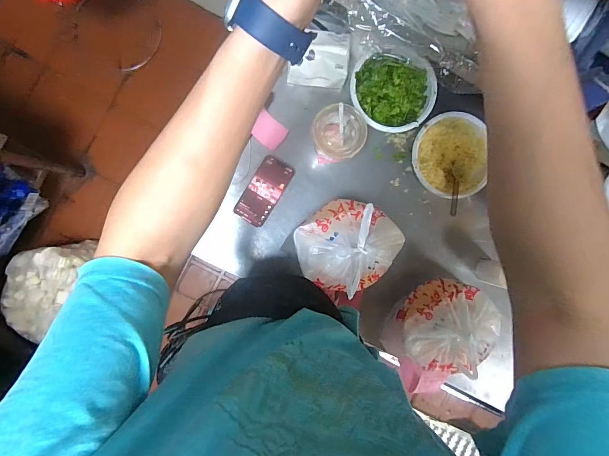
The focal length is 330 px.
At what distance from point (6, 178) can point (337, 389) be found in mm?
1317

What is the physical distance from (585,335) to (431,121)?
52.5cm

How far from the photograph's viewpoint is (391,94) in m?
0.670

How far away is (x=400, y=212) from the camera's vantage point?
74.1 cm

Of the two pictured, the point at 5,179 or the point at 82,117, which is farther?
the point at 82,117

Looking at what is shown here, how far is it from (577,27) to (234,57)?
498 millimetres

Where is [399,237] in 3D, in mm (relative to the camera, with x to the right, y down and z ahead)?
(175, 17, 619)

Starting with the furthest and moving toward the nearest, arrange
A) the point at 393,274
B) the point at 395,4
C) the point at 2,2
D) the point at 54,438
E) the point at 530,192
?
the point at 2,2 → the point at 393,274 → the point at 395,4 → the point at 530,192 → the point at 54,438

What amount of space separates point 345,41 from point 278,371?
2.004 feet

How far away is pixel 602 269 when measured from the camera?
9.13 inches

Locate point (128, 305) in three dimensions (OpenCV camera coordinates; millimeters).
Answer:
(-132, 58, 250)

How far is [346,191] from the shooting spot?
0.742 meters

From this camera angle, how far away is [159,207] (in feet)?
0.894

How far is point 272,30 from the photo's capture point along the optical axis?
0.228 m

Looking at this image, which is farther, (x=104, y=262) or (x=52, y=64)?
(x=52, y=64)

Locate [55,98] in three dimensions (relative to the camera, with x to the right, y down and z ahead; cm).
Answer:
(-110.0, -57.5, 147.8)

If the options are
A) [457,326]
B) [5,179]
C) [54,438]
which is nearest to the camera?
[54,438]

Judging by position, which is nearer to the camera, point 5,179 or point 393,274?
point 393,274

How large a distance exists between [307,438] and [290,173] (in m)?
0.518

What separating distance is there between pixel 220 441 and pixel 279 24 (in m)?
0.293

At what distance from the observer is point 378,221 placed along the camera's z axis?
61.6cm

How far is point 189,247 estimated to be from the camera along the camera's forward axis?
1.025 ft

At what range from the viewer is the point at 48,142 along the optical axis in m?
1.536
